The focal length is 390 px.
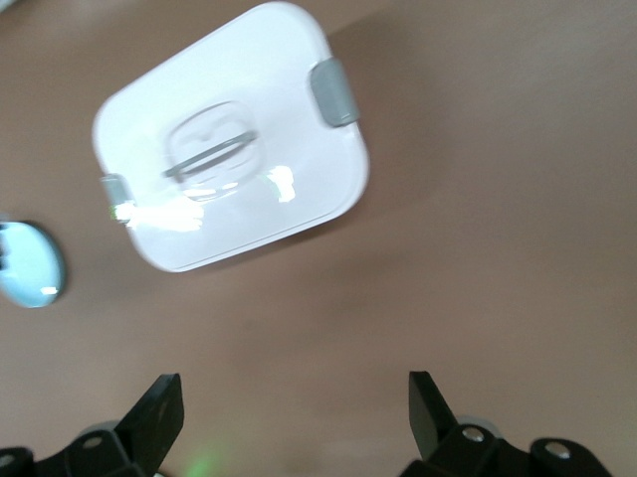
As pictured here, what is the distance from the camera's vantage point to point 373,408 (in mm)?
631

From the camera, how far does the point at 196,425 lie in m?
0.765

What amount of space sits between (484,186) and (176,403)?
47.3cm

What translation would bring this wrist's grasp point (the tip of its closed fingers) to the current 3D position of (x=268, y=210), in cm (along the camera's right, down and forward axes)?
(-5.0, -9.5, 28.5)

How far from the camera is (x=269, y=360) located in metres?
0.676

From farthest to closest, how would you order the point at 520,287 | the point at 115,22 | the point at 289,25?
1. the point at 115,22
2. the point at 520,287
3. the point at 289,25

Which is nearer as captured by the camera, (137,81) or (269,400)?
(137,81)

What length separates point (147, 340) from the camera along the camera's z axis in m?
0.754

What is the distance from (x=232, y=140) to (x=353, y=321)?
0.342 metres

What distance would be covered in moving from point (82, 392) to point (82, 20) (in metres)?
0.754

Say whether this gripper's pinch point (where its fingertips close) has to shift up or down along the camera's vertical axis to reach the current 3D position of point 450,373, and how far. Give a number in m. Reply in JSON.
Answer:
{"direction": "down", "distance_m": 0.141}

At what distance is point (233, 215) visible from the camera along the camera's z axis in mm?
465

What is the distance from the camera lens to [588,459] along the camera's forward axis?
0.092m

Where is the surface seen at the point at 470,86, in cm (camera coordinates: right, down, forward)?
(19.1, -19.6, 48.9)

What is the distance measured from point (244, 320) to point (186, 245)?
226mm

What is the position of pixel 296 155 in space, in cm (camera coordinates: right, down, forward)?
(-2.7, -9.3, 42.3)

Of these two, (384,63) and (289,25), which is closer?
(289,25)

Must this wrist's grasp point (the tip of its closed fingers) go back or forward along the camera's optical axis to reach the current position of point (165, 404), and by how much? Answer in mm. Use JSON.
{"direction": "back", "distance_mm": 31}

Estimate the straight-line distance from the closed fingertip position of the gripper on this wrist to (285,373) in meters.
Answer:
0.538

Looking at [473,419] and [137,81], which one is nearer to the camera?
[137,81]

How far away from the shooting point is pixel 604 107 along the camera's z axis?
0.450 m

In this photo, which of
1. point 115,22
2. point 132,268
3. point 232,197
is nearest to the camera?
point 232,197

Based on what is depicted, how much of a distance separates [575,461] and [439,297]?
0.483m

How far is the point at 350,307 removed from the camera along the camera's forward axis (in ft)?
1.992

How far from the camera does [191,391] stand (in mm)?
748

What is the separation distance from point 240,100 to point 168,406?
36.5 cm

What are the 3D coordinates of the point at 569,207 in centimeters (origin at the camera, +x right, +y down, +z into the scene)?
(31.5, -4.2, 48.3)
